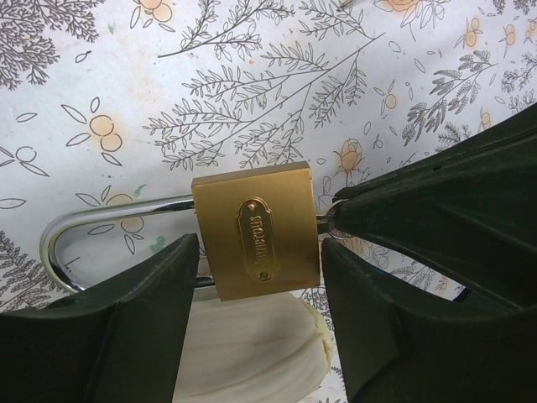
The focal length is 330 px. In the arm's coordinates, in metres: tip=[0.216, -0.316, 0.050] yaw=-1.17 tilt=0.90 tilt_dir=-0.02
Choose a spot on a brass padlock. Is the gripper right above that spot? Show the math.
Brass padlock: at (256, 213)
Where the gripper would land: (258, 244)
Offset right in the picture ~ -0.011 m
Offset up in the picture ~ 0.017 m
Picture right, in the arm's axes = (cos(yaw), sin(yaw)) = (cos(-1.17), sin(-1.17)) = (0.390, -0.921)
Picture up, in the arm's axes = (-sin(yaw), cos(yaw)) = (0.921, 0.390)
Move = offset right * picture right + offset up * picture up = -0.011 * (0.390, -0.921) + 0.017 * (0.921, 0.390) = (0.011, 0.017) m
New position = tip + move = (0.216, -0.316) + (0.011, 0.017) = (0.227, -0.299) m
Length of the move = sqrt(0.011**2 + 0.017**2) = 0.02025 m
Lined up (within 0.02 m)? 0.02025 >= 0.02, so no
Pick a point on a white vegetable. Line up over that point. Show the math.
White vegetable: at (262, 348)
Where the gripper would land: (258, 244)
Offset right in the picture ~ -0.003 m
Offset up in the picture ~ -0.045 m
Picture right, in the arm's axes = (cos(yaw), sin(yaw)) = (cos(-1.17), sin(-1.17)) = (0.390, -0.921)
Picture up, in the arm's axes = (-sin(yaw), cos(yaw)) = (0.921, 0.390)
Move = offset right * picture right + offset up * picture up = -0.003 * (0.390, -0.921) + (-0.045) * (0.921, 0.390) = (-0.043, -0.015) m
New position = tip + move = (0.216, -0.316) + (-0.043, -0.015) = (0.173, -0.331) m
Length of the move = sqrt((-0.043)**2 + (-0.015)**2) = 0.046 m
Lined up before moving (within 0.02 m)? 0.046 >= 0.02, so no
